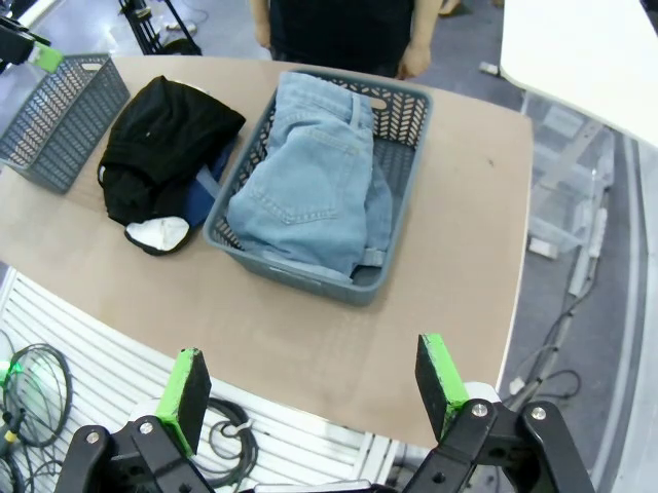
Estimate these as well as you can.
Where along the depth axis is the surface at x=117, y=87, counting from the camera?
0.663 meters

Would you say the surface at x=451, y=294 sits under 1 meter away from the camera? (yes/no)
yes

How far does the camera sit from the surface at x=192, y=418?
0.109 meters

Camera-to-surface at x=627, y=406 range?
1.125 meters

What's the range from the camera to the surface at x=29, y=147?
0.658 meters

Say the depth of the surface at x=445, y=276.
0.514 meters

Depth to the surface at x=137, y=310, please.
0.535 meters

